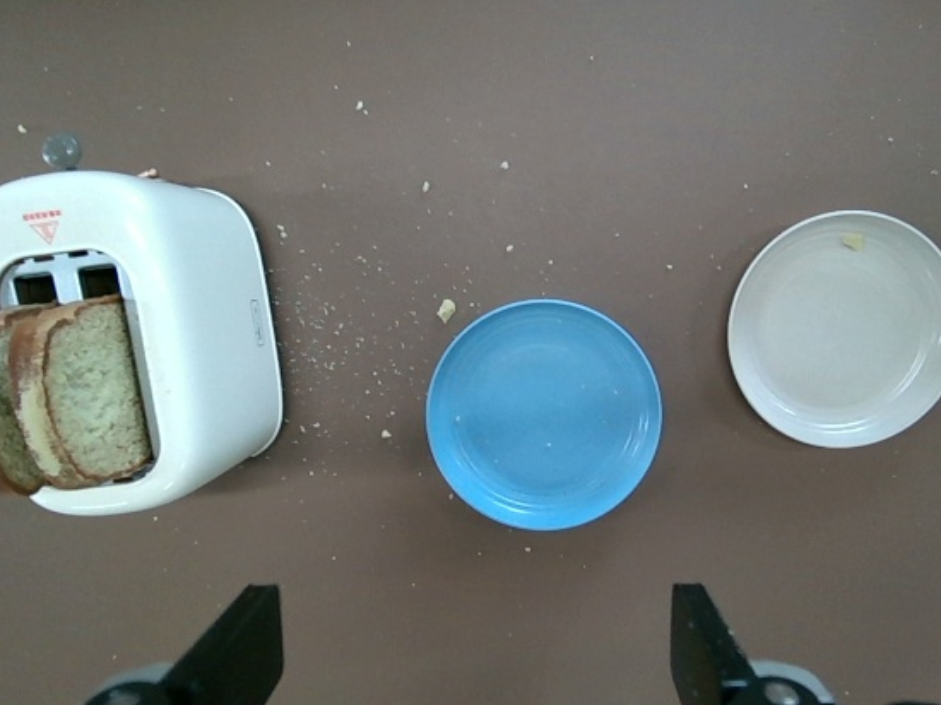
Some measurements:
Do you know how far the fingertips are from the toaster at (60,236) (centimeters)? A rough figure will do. 39 centimeters.
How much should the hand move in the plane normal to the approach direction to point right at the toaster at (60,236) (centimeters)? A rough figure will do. Left 27 centimeters / up 11 centimeters.
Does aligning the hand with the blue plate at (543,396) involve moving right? Yes.
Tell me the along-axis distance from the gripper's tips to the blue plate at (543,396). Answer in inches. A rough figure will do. 16 inches.
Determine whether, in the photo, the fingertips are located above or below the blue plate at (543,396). Below.
